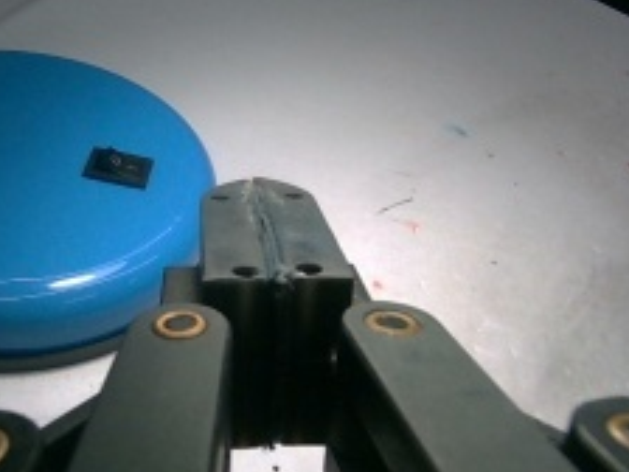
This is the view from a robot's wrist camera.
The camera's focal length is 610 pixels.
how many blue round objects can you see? just one
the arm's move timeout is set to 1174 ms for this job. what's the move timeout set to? 1174 ms
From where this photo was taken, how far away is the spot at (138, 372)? 0.065 m
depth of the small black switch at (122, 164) 0.200 m
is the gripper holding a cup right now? no, its jaws are closed with no cup in them.
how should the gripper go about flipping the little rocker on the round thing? press it gently with closed fingertips
